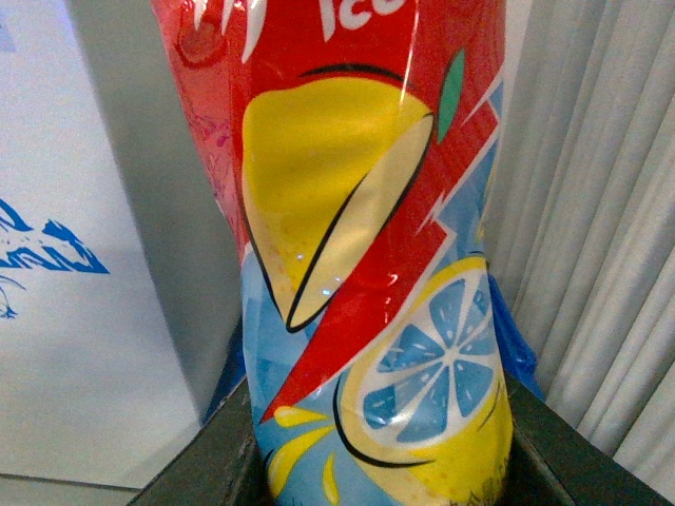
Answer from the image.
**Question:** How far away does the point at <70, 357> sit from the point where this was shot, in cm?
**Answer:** 39.3 cm

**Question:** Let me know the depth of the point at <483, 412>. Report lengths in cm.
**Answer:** 6.6 cm

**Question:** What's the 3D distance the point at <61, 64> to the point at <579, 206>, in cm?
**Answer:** 51.2 cm

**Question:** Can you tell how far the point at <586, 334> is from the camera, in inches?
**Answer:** 17.9 in

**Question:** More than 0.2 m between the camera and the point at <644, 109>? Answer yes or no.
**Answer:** yes

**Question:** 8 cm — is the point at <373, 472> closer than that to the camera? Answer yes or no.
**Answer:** yes

